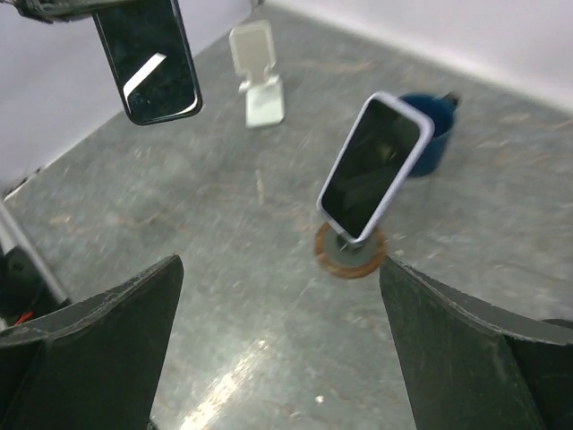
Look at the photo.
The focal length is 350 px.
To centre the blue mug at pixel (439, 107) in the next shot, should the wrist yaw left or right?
right
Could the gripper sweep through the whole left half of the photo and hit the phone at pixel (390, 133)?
no
